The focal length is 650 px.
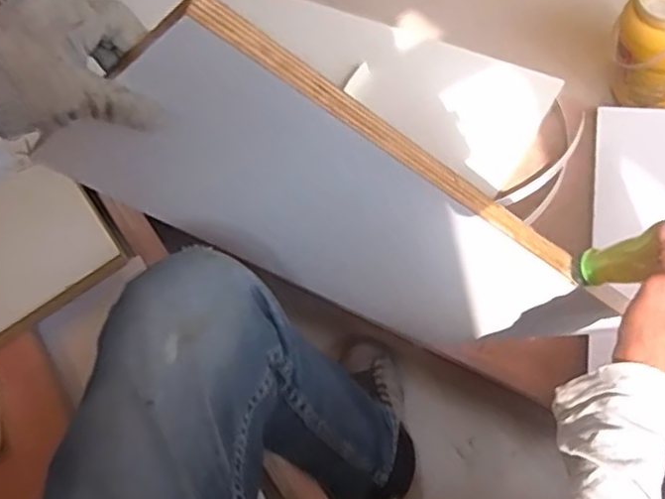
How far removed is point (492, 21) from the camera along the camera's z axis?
1395mm

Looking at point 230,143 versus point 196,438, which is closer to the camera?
point 196,438

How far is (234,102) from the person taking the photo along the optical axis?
2.078 feet

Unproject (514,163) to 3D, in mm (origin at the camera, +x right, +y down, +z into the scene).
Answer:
(283, -134, 976)

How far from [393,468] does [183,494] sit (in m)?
0.391

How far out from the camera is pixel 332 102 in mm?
412

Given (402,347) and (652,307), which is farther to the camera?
(402,347)

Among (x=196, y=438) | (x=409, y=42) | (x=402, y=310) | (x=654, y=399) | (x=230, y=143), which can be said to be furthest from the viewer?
(x=409, y=42)

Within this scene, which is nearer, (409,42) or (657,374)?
(657,374)

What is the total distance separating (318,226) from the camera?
0.712 m

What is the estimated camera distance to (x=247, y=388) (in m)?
0.536

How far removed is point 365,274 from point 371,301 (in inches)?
2.02

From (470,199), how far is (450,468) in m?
0.550

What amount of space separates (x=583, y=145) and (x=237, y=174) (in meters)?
0.533

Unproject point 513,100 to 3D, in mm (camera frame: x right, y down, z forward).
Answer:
(290, -238, 1005)

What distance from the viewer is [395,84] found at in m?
1.102

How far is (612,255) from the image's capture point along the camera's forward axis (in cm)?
49.8

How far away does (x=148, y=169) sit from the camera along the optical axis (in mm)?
675

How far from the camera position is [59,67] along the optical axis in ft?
1.396

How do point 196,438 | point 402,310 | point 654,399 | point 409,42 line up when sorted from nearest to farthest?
1. point 654,399
2. point 196,438
3. point 402,310
4. point 409,42

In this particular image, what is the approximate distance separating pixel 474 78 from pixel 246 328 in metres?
0.688

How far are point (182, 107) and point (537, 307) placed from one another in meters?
0.386

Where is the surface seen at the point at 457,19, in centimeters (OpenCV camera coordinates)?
(27.9, -51.3, 142.1)
